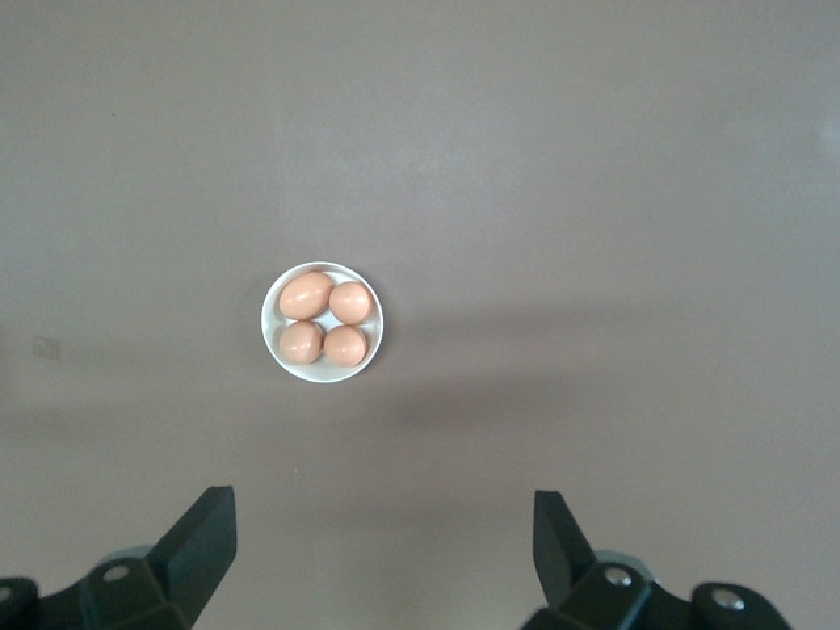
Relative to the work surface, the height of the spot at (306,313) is 3.6cm.
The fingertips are 37.6cm off the work surface.
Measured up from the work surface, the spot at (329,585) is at 0.0cm.
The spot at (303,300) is 3.9cm above the work surface.
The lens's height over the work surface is 52.8cm.
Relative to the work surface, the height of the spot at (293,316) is 3.6cm.
